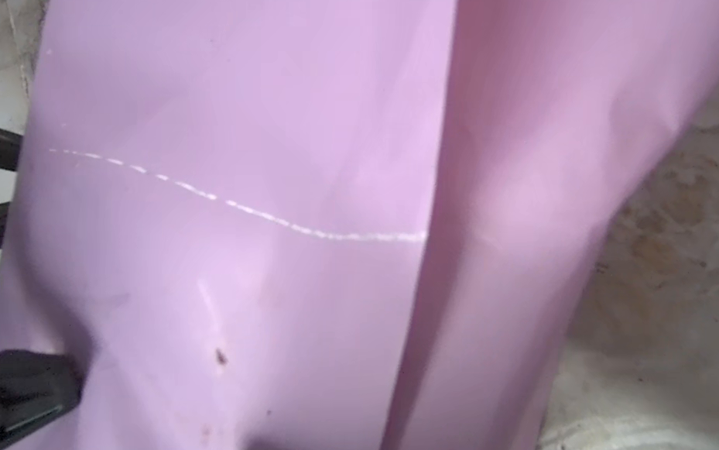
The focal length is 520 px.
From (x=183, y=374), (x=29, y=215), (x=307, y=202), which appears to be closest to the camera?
(x=307, y=202)

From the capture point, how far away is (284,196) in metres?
0.08

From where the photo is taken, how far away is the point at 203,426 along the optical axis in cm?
10.8

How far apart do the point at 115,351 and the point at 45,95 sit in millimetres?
58

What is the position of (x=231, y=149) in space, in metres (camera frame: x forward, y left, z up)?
(0.090, 0.020, 0.012)

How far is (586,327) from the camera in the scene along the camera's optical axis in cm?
13.3

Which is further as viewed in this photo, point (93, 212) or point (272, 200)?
point (93, 212)

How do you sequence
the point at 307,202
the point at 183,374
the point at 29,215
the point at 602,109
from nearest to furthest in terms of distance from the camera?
the point at 602,109, the point at 307,202, the point at 183,374, the point at 29,215

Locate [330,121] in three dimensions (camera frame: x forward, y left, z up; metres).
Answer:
(0.072, 0.004, 0.013)

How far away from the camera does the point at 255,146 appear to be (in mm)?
86

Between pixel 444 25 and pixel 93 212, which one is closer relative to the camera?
pixel 444 25

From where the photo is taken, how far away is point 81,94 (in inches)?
4.88

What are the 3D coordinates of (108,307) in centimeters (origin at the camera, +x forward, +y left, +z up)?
(12.6, 5.3, -1.6)

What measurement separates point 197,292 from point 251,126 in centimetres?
3.4

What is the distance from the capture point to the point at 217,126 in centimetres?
9.2

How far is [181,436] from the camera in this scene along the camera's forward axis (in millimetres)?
113

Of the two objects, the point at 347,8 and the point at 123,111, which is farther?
the point at 123,111

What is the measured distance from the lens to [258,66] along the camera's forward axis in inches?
3.24

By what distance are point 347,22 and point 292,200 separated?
26mm

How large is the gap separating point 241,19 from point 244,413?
61mm

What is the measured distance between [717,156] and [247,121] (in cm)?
10.6

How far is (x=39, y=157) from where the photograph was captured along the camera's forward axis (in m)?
0.14
